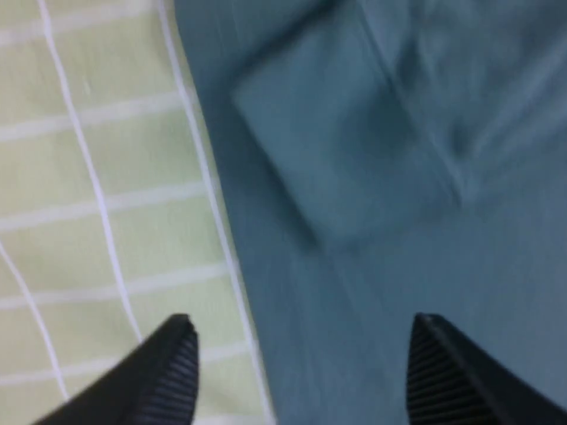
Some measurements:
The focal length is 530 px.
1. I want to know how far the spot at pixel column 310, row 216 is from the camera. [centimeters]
21.9 centimeters
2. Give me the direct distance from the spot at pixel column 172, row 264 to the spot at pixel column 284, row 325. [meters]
0.055 meters
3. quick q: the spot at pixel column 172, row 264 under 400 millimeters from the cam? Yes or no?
yes
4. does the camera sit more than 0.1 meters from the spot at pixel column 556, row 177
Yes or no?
yes
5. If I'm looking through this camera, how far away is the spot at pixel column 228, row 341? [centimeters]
23.6 centimeters
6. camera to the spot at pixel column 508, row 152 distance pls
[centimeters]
20.5 centimeters
